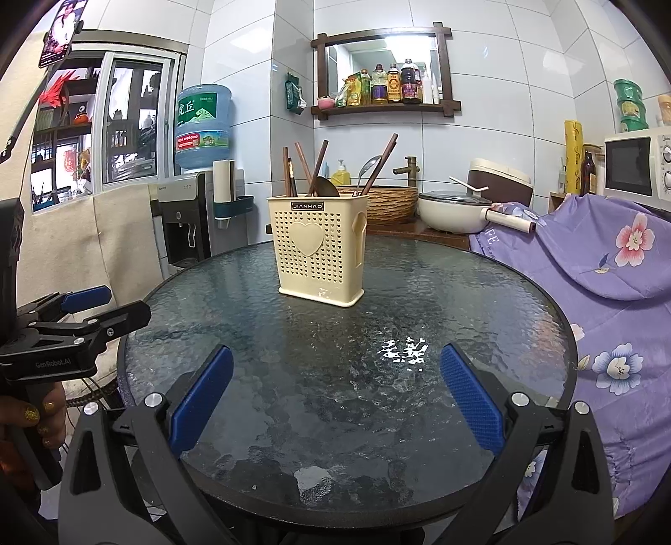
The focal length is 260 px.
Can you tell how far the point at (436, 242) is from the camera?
807mm.
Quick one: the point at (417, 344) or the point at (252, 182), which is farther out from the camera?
The point at (252, 182).
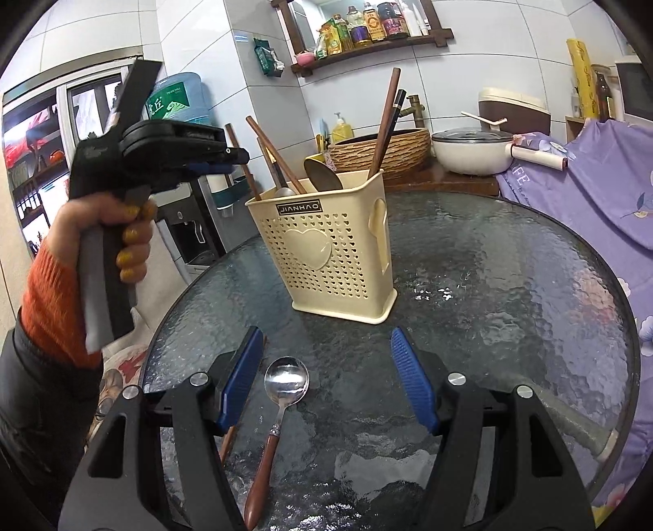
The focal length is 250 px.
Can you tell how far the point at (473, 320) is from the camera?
237mm.
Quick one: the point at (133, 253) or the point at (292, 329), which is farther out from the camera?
The point at (292, 329).
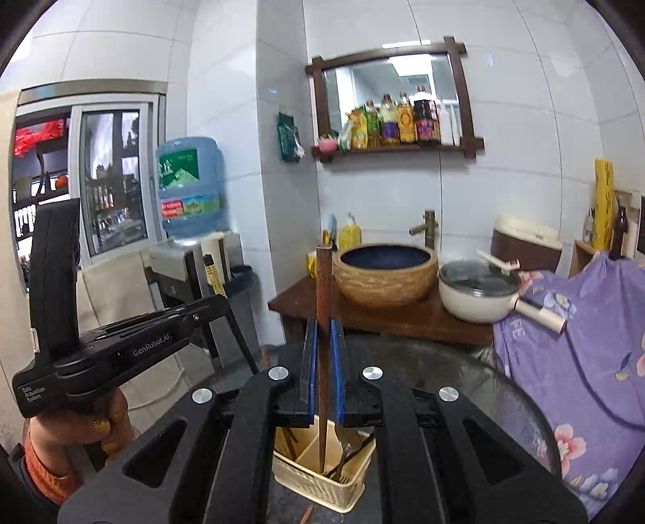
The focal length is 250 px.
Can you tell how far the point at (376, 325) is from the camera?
717mm.
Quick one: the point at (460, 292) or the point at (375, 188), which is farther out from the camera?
The point at (375, 188).
